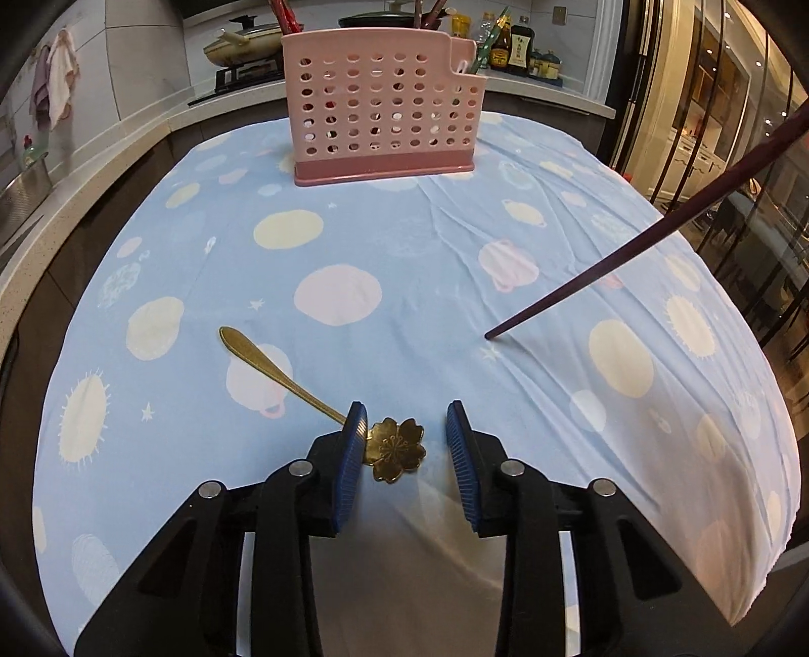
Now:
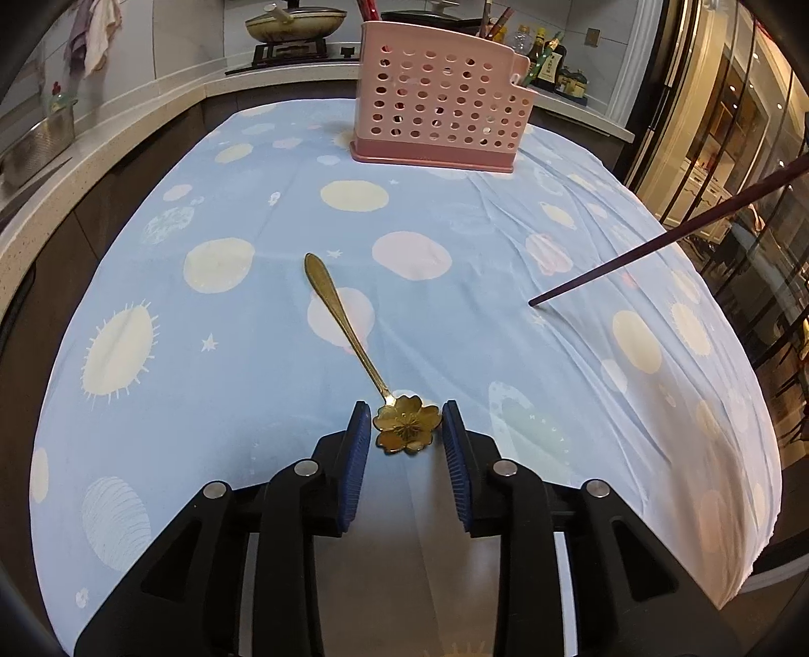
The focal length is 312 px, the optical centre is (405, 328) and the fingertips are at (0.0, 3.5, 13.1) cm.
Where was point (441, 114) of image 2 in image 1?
[378, 121]
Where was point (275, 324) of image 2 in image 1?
[199, 390]
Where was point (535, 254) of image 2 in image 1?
[490, 268]
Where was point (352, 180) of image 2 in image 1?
[288, 210]
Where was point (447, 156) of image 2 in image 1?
[395, 164]
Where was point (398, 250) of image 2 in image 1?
[322, 291]
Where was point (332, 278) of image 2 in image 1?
[249, 337]
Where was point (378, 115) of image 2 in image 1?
[311, 134]
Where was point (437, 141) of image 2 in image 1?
[379, 151]
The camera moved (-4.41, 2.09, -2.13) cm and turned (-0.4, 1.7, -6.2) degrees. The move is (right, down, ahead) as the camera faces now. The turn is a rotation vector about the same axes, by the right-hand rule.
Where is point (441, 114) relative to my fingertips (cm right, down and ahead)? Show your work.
Match in image 1: (378, 121)
Lens distortion: too large to triangulate
Depth by eye ≈ 24.4 cm
Right of the camera ≈ 3.4 cm
Down from the camera ≈ -20.2 cm
Offset = (right, down, depth) - fingertips = (3.4, -20.2, 24.4) - (0.0, 3.5, 13.1) = (3.4, -23.7, 11.3) cm
If I closed now, would that point be between the fingertips? no
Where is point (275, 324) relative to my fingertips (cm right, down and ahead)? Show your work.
Match in image 1: (199, 390)
Lens distortion: too large to triangulate
Depth by eye ≈ 14.8 cm
Right of the camera ≈ -6.5 cm
Down from the camera ≈ -0.2 cm
Offset = (right, down, depth) - fingertips = (-6.5, -0.2, 14.8) - (0.0, 3.5, 13.1) = (-6.5, -3.7, 1.7) cm
If I closed now, would that point be between the fingertips? no
